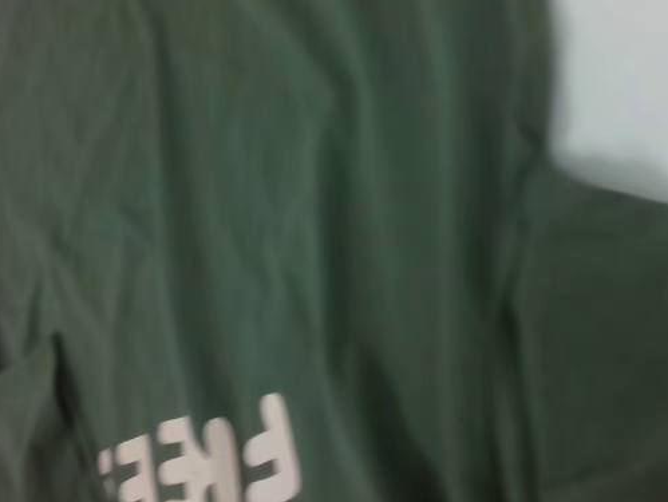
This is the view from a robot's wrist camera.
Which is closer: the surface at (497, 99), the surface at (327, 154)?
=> surface at (497, 99)
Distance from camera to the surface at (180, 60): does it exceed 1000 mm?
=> No.
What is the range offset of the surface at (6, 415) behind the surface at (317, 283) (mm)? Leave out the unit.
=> 183
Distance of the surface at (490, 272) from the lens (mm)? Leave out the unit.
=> 280
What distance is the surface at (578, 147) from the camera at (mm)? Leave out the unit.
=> 271
